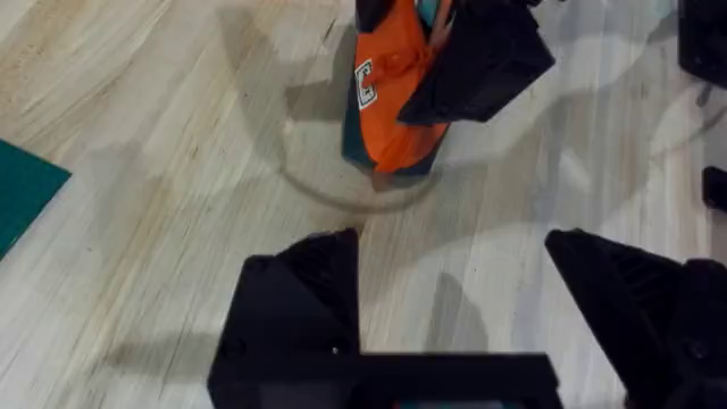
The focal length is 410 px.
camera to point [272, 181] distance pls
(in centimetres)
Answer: Point [272, 181] has a depth from the camera of 33.0 cm.
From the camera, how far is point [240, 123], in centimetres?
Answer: The camera's distance to point [240, 123] comes out to 34.2 cm.
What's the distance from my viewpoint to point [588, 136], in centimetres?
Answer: The camera is separated from point [588, 136] by 41.3 cm.
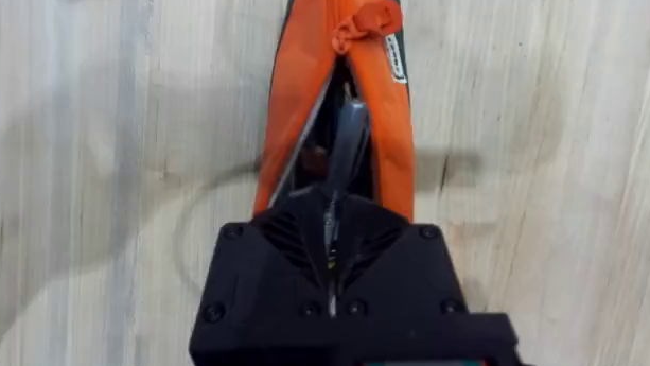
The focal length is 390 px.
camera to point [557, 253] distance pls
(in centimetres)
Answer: Point [557, 253] has a depth from the camera of 29.9 cm.
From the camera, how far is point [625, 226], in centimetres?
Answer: The camera's distance to point [625, 226] comes out to 29.5 cm.
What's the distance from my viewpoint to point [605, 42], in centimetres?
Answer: The camera is separated from point [605, 42] by 27.7 cm.
